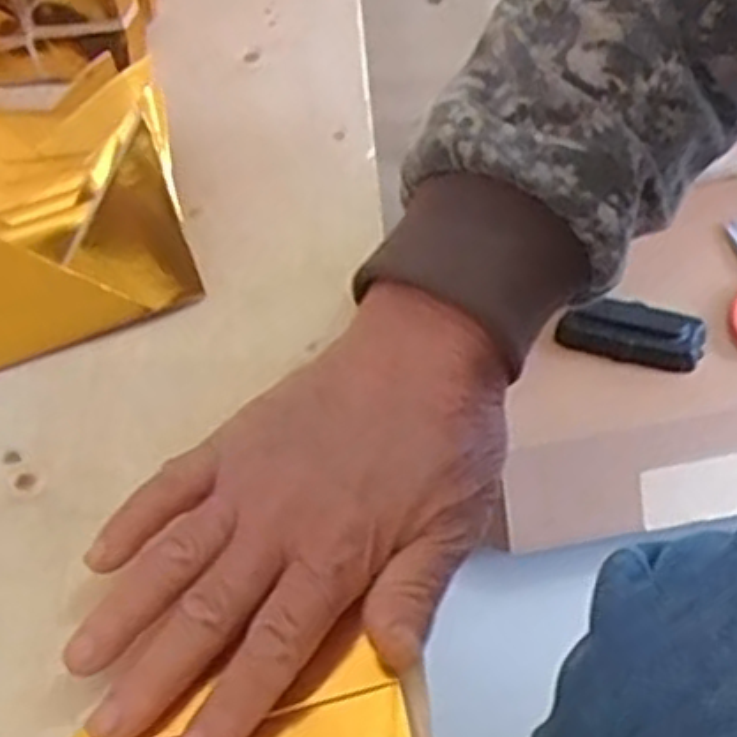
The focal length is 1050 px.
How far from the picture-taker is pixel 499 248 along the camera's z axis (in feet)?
1.124

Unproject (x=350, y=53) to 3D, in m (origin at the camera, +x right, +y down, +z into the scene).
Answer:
(-0.009, -0.155, 0.545)

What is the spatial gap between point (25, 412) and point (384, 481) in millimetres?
160

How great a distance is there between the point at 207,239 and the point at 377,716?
0.746 ft

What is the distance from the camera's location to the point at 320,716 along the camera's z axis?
0.314 meters

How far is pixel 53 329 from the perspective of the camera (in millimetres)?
416

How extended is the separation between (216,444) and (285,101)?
0.238 meters

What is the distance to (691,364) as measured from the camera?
2.667 ft

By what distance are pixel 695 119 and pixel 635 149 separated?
33mm

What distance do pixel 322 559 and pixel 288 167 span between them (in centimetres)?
23.0

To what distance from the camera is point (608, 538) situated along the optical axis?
79.0 centimetres

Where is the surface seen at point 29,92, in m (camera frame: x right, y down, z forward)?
(-0.173, -0.139, 0.551)

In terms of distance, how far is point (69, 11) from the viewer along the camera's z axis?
522mm

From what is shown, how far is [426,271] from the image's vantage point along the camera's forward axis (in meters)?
0.346

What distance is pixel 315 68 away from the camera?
1.779 ft

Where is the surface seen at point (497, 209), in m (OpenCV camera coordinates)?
(0.041, -0.050, 0.342)

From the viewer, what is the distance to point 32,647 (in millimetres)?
334
